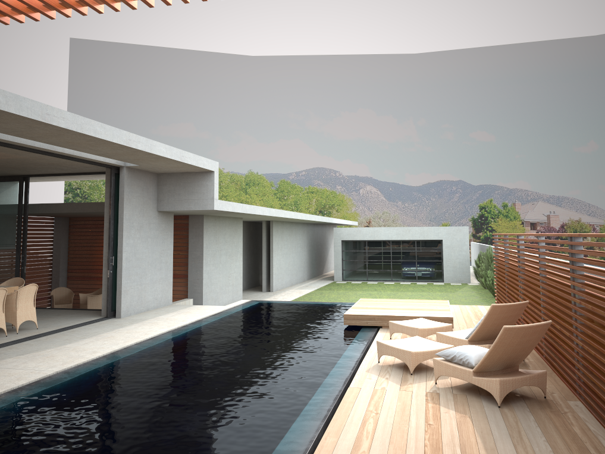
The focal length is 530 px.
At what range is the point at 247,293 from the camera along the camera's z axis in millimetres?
21939

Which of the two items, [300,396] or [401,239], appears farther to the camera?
[401,239]

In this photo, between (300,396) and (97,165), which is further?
(97,165)

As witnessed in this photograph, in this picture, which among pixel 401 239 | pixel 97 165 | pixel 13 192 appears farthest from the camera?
pixel 401 239

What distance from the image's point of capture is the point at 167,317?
37.7ft

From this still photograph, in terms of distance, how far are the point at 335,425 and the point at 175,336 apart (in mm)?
5042

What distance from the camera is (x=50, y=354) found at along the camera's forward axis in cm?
803

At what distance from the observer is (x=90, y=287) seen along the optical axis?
16.7 metres

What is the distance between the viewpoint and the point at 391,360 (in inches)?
295

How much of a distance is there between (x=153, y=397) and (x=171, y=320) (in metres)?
5.30

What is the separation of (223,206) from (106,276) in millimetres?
3168

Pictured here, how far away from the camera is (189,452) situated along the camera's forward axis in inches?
175

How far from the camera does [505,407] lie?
548 cm

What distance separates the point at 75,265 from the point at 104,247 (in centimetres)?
611

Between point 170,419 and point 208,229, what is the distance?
35.6 feet

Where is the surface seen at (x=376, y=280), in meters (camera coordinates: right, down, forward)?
(3.82, 2.73, 27.32)

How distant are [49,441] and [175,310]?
7.92 m

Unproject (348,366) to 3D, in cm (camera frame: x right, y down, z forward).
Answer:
(61, 185, 718)

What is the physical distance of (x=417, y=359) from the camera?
674 cm

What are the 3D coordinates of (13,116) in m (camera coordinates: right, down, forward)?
(-3.68, -1.40, 6.60)

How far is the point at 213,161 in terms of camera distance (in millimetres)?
12437

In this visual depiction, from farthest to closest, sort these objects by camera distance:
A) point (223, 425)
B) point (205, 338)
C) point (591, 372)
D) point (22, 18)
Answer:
point (205, 338)
point (591, 372)
point (223, 425)
point (22, 18)

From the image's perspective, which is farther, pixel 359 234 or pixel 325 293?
pixel 359 234
